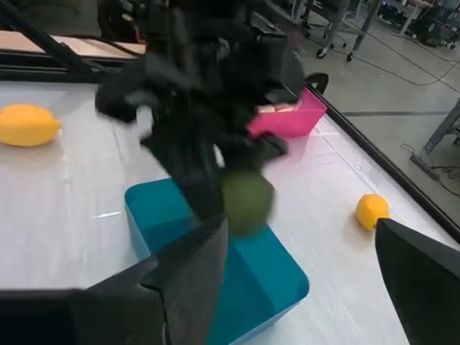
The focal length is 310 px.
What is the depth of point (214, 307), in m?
0.09
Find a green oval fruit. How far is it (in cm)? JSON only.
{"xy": [247, 190], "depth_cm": 24.9}
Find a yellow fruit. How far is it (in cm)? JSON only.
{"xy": [23, 125], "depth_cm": 37.6}
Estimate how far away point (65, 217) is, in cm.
34.9
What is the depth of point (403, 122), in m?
3.07
